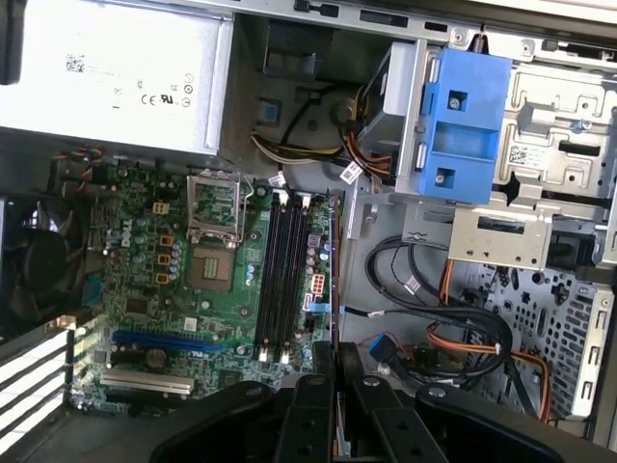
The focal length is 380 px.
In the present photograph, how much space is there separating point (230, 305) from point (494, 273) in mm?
257

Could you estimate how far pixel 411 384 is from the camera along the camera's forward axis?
31.6 centimetres

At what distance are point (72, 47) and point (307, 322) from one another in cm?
27.7

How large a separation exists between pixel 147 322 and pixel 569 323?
0.36 metres

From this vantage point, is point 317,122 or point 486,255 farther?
point 317,122

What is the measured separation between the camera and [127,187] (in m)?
0.36

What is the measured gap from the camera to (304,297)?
373 mm

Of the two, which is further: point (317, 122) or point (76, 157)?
point (317, 122)

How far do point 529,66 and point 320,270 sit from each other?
23.4 cm

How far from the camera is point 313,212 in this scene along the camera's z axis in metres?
0.37

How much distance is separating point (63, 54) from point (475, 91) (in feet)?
0.77

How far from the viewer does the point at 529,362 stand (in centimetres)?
28.6

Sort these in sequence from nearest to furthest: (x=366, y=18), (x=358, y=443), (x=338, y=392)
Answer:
1. (x=358, y=443)
2. (x=338, y=392)
3. (x=366, y=18)

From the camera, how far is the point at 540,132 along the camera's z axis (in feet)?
0.73

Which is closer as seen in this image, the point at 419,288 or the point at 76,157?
the point at 76,157

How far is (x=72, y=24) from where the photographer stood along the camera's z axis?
213 millimetres

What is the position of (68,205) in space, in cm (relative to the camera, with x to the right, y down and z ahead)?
(-18.3, -2.3, 28.8)

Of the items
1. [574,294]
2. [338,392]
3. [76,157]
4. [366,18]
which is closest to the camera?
[338,392]

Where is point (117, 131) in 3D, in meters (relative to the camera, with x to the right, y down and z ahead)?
(-0.111, -0.060, 0.219)

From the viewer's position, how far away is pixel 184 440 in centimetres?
8.4

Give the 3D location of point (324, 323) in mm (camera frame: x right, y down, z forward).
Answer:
(15, 87, 381)

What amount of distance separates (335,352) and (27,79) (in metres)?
0.23

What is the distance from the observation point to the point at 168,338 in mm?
372
